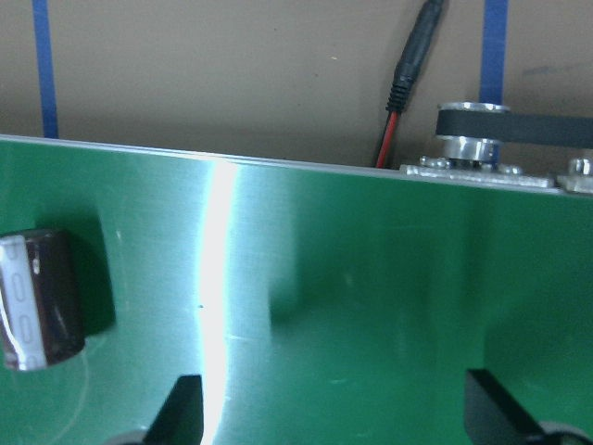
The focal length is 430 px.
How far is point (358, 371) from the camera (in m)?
0.166
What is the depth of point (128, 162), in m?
0.174
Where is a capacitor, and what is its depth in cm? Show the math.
Location: (37, 297)
Edges: (29, 230), (46, 366)
Size in the image = √((46 − 29)² + (366 − 230)²) = 137 px
Real size ≈ 5.7 cm
Distance from the camera = focal length × real size ÷ size in the image = 430 × 5.7 ÷ 137 = 17.9 cm
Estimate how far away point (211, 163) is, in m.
0.166
